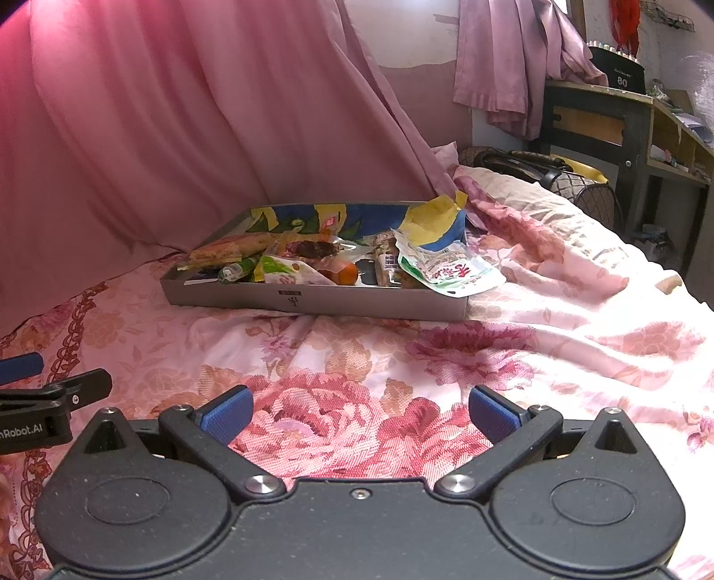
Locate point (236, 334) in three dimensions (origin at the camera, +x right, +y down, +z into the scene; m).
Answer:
(-0.123, 0.026, 0.313)

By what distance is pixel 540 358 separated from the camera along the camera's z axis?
0.274 m

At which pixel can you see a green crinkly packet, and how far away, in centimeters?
[280, 267], 31.2 centimeters

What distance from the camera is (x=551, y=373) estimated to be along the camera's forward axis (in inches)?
10.18

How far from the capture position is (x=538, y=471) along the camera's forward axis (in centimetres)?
5.5

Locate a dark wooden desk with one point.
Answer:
[625,121]

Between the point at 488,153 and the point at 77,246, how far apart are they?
0.839 meters

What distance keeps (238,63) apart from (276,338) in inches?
16.86

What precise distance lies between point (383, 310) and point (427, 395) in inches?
3.69

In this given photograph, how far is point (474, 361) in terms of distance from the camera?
285 mm

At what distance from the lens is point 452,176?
1.766 ft

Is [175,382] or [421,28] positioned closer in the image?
[175,382]

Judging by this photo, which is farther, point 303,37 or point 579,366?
point 303,37

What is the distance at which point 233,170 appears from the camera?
1.670 ft

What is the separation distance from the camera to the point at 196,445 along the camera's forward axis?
0.219 feet

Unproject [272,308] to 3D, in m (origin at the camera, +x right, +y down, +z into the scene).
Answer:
(-0.090, 0.000, 0.332)

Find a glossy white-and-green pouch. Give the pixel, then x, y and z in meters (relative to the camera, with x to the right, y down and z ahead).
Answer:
(449, 270), at (0.082, -0.035, 0.303)

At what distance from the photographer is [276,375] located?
0.896ft

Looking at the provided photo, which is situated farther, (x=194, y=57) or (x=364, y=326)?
(x=194, y=57)

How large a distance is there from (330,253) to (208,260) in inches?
5.80
